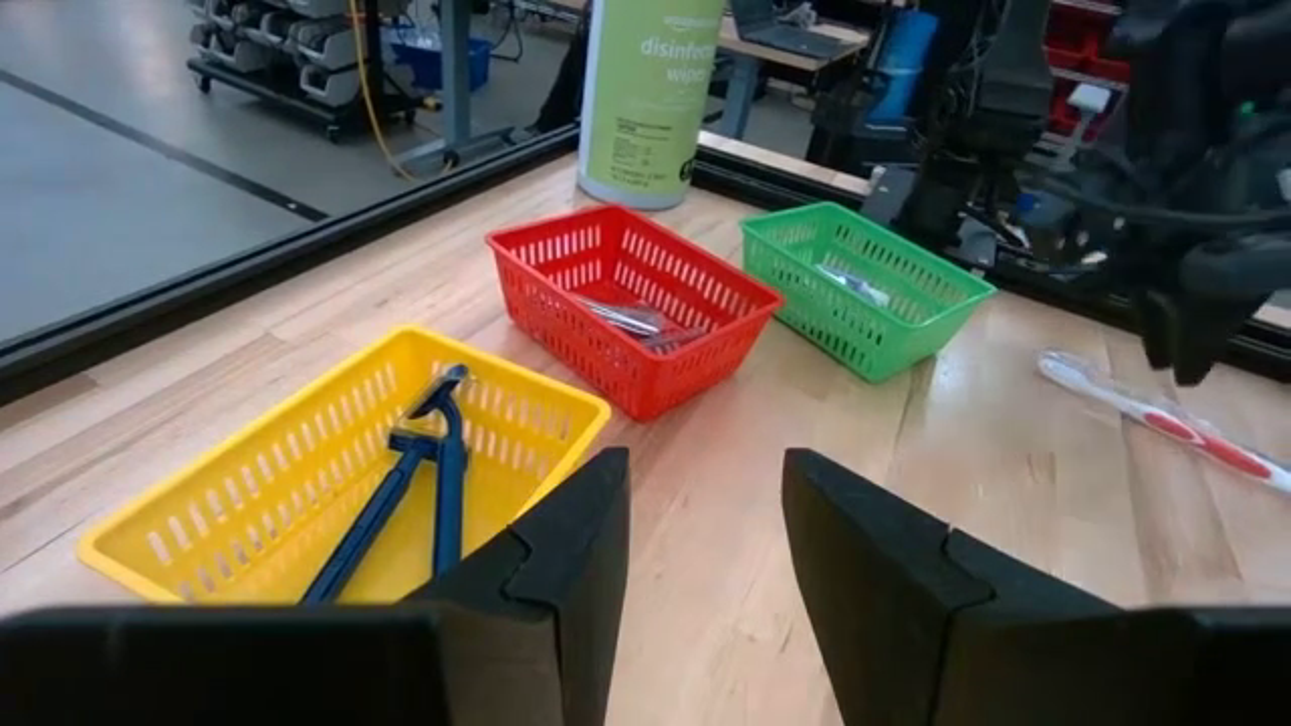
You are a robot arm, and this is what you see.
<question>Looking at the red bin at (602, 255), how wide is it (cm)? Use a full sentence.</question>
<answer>The real width of the red bin at (602, 255) is roughly 15.9 centimeters.</answer>
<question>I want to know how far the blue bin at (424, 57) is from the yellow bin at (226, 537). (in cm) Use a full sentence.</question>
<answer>In the real scene, the blue bin at (424, 57) and the yellow bin at (226, 537) are separated by 325.5 centimeters, point to point.</answer>
